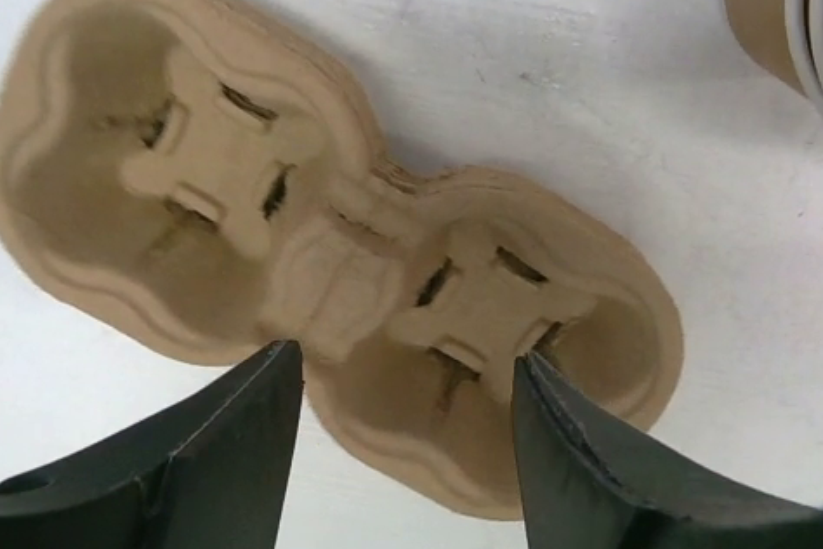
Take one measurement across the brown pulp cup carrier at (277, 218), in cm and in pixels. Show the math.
Actual size ≈ 21.2 cm
Edge pixels: (9, 73), (654, 421)
Size in the image = √((654 − 9)² + (421 − 73)²) = 733 px
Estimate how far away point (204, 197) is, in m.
0.24
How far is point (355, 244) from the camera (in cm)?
19.7
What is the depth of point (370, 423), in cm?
22.5
